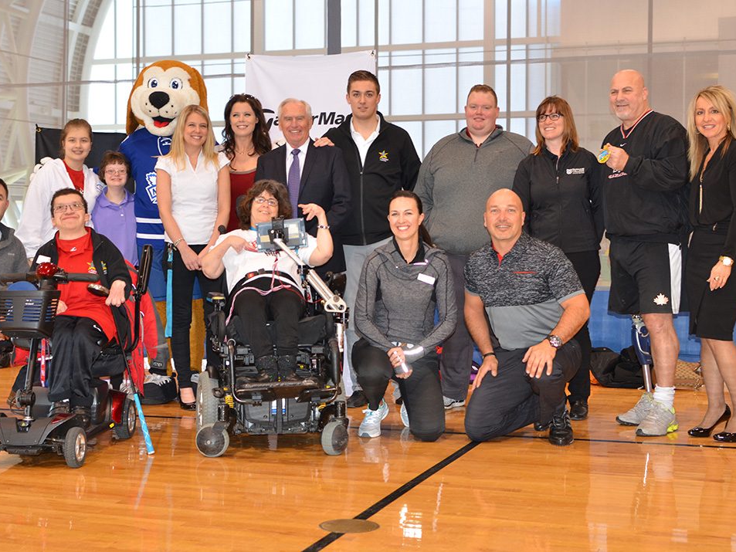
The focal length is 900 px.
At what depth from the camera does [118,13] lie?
7.45 metres

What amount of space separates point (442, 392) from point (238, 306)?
44.4 inches

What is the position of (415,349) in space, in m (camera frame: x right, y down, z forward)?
(0.20, 0.32, 3.89)

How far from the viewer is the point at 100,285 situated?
140 inches

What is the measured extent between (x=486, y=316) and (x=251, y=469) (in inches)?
52.6

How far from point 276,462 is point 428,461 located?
0.58m

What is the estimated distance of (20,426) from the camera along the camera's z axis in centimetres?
334

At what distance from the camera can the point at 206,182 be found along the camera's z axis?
4724 mm

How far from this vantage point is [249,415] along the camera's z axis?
3.57 metres

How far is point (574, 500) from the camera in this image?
9.47 feet

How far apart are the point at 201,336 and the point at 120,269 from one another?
4.24 ft

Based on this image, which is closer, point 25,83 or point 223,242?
point 223,242

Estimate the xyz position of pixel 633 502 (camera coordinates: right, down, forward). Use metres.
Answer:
(0.84, 0.72, 2.86)

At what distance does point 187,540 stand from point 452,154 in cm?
265

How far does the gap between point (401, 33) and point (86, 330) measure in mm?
4100

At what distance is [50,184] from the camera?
496 centimetres

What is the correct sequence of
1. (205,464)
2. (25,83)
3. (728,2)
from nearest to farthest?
(205,464) → (728,2) → (25,83)

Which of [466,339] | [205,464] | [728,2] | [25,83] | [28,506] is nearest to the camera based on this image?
[28,506]

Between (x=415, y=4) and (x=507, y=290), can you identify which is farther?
(x=415, y=4)

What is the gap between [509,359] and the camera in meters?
3.95

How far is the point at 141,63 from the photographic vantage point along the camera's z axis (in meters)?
7.39

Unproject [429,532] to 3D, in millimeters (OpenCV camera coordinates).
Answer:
(173, 716, 2526)

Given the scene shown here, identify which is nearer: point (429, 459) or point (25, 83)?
point (429, 459)
